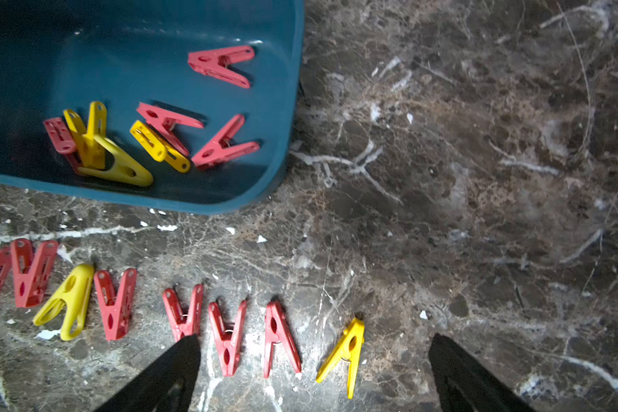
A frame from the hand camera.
### Suppose each object is pasted where the other one was. Is the yellow clothespin at (71, 295) now to the left or right of the red peg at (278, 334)?
right

### To check whether a tray fits between them, you run a ruler from the red peg toward the yellow clothespin at (71, 295). Which way in the picture does it point, left or right?
left

### Would a small rightward shift of the gripper, as seen by the wrist camera, take it away from or toward the red clothespin at (209, 62)?
away from

### If the red clothespin at (209, 62) were knocked straight sideways toward the farther of the photo's left and right edges, which edge would it head for, left or right?
right

